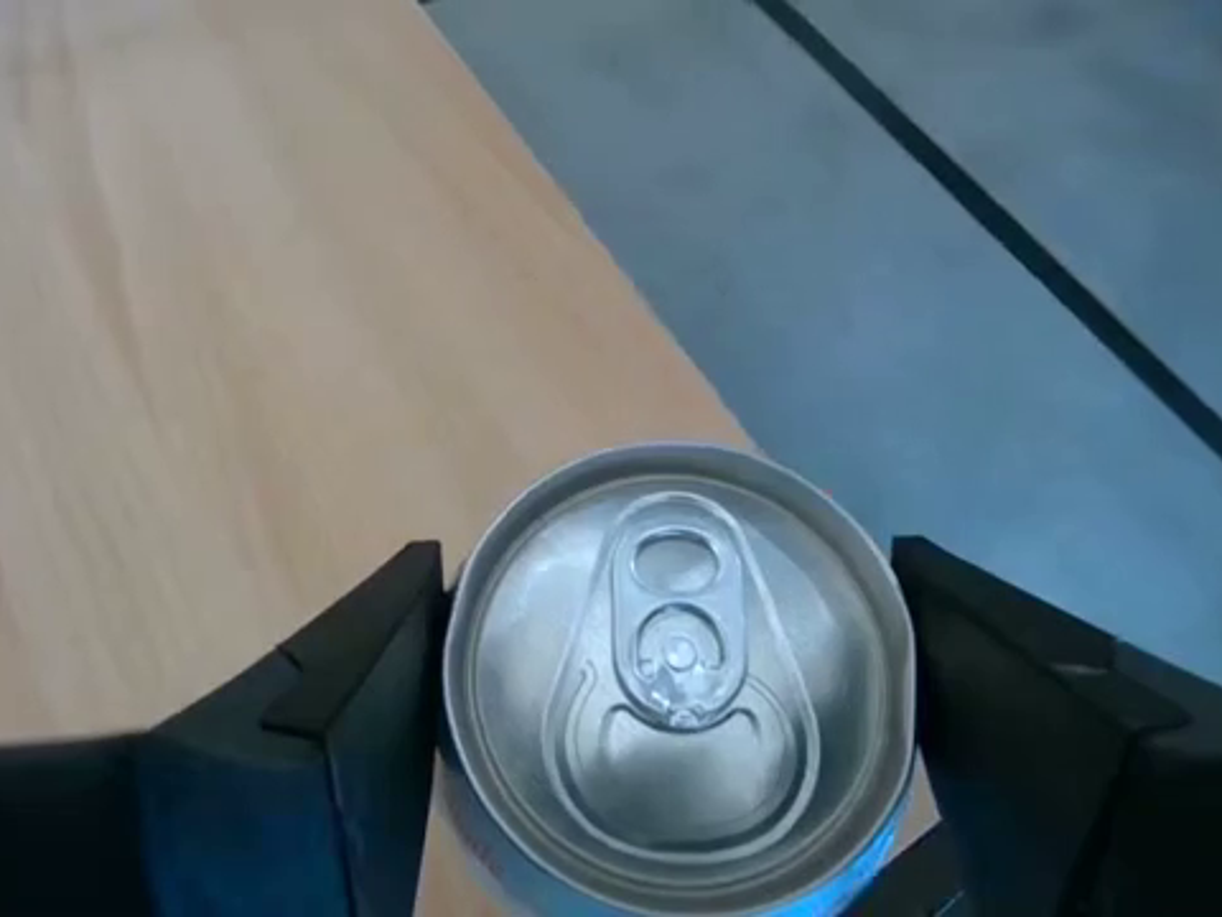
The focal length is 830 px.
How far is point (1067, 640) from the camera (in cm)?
7.9
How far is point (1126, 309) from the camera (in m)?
1.515
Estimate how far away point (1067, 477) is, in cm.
133.2
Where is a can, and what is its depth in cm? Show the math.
Position in the image: (681, 671)
Endpoints: (444, 680), (912, 680)
Size in the image = 912 − 444 = 468 px
True size ≈ 5.0 cm
Depth = focal length × true size / size in the image = 830 × 5.0 / 468 = 8.9 cm
